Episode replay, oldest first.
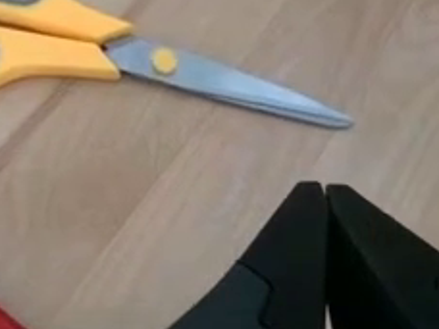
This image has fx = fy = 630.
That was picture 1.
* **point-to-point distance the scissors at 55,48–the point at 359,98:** 12.2 cm
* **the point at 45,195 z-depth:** 22.3 cm
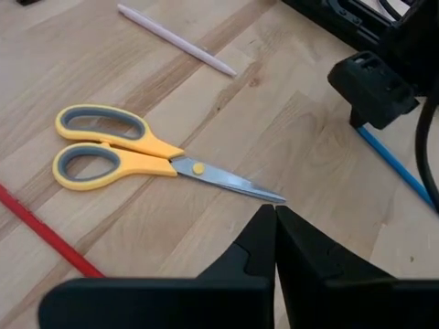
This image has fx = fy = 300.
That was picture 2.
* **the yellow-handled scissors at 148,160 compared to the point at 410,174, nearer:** the yellow-handled scissors at 148,160
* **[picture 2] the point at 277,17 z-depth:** 37.3 cm
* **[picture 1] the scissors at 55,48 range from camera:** 23.3 cm
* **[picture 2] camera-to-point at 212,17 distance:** 34.7 cm
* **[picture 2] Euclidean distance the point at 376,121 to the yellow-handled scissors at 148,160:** 17.0 cm
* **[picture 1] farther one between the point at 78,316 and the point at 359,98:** the point at 359,98
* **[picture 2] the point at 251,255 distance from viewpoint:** 6.7 cm
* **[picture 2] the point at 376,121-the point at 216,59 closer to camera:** the point at 376,121
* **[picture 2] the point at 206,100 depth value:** 28.9 cm
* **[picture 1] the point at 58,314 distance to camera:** 21.1 cm
